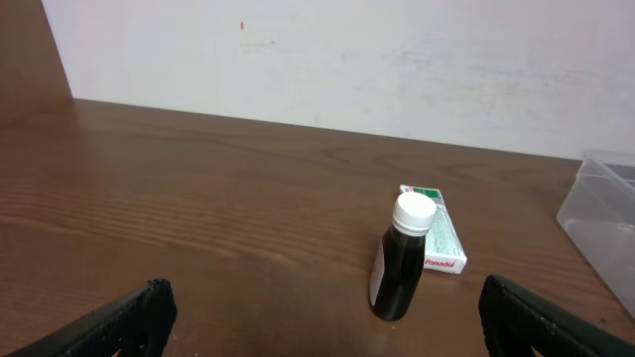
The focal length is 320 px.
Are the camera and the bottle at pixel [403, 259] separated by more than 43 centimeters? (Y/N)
N.
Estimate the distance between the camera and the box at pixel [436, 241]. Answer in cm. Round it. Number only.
33
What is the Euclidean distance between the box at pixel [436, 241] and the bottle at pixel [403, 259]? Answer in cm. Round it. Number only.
10
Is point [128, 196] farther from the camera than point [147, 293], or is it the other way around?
point [128, 196]
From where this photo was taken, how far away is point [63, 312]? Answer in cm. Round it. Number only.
26
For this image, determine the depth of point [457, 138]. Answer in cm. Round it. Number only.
60
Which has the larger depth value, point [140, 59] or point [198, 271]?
point [140, 59]
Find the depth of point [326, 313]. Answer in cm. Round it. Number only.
28
